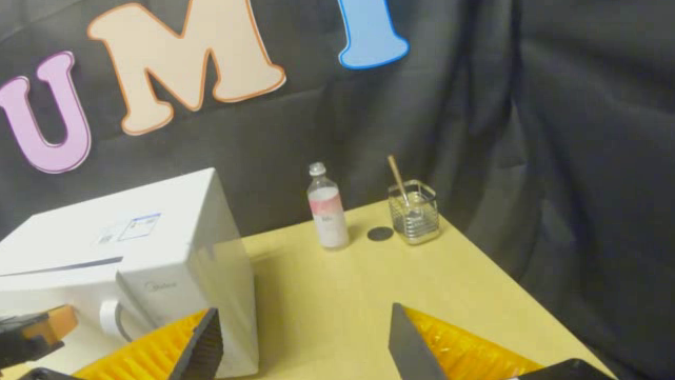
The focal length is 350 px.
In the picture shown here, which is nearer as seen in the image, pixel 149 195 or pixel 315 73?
pixel 149 195

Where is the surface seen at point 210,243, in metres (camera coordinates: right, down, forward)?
(-0.150, 0.074, 0.380)

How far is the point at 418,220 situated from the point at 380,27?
45.0 centimetres

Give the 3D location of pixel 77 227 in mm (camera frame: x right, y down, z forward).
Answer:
(-370, 68, 381)

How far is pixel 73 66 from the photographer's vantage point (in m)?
0.524

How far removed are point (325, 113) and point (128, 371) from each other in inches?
26.15

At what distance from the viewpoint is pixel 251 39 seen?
1.937 ft

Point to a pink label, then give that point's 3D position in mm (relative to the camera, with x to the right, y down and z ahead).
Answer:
(328, 208), at (-17, 41, 637)

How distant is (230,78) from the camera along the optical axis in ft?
2.017

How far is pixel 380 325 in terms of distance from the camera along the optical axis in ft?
1.500

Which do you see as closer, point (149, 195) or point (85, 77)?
point (149, 195)

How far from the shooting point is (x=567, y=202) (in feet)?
2.519

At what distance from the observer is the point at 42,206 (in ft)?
2.102

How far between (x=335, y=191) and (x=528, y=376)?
0.572m

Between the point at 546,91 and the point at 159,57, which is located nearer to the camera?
the point at 159,57

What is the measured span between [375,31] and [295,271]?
1.877ft

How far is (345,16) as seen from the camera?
23.97 inches

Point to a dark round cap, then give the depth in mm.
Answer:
(378, 235), 693 mm

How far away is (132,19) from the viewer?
50.9 centimetres
